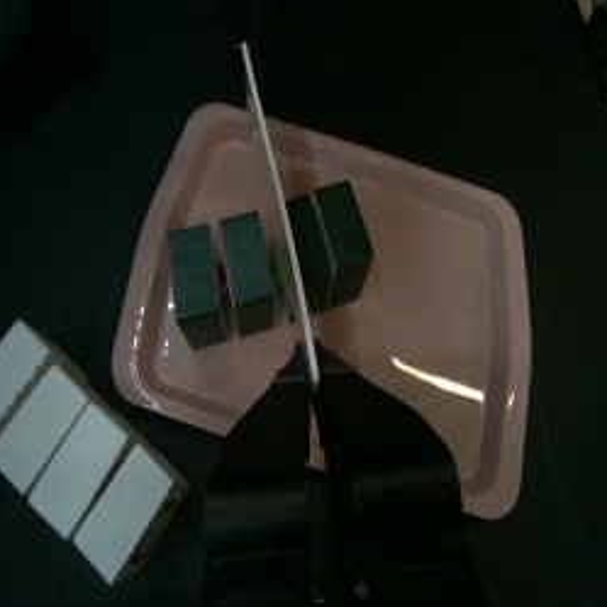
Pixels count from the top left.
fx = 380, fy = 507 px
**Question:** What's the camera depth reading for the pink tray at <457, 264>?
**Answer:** 247 mm

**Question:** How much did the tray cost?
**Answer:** I can't tell what the tray cost from a photo.

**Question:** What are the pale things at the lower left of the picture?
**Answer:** They're a row of blocks with white tops, lying side by side on the dark surface.

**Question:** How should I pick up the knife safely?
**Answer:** Hold it firmly by its handle and keep fingers and anything delicate away from the blade's edge.

